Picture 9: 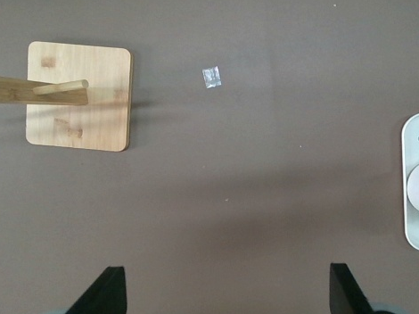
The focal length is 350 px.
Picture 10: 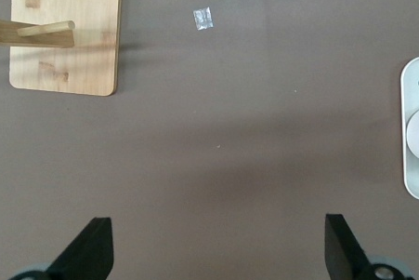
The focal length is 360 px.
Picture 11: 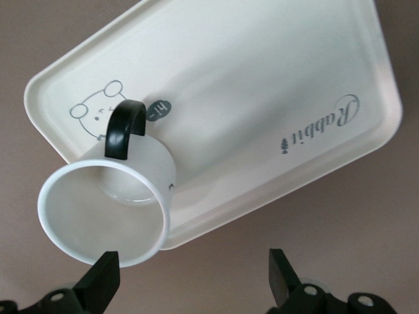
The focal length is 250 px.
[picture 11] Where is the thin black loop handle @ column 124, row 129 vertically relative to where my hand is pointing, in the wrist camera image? 3.2 inches up
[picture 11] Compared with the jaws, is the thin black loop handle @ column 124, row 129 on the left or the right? left
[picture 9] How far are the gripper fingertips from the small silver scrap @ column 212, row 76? 16.1 inches
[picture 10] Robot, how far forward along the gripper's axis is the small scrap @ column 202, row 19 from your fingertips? 15.1 inches
